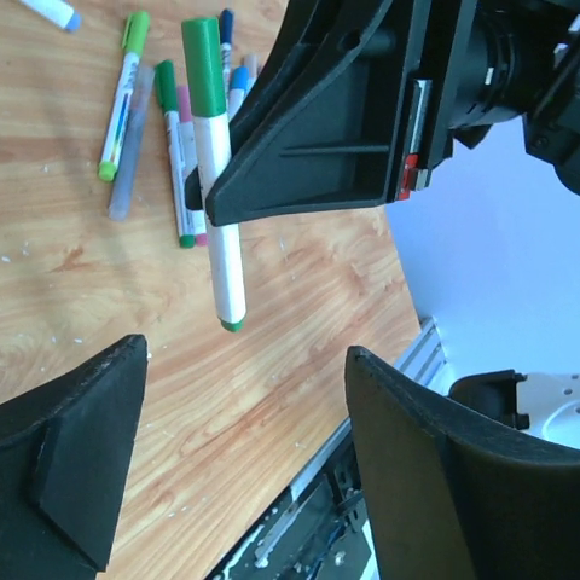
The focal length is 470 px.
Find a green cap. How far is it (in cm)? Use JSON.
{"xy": [199, 30], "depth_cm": 15.0}
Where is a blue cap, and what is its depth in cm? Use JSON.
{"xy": [241, 77], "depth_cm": 41.7}
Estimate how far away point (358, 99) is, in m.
0.19
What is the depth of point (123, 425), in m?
0.12
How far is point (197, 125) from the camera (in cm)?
16.5
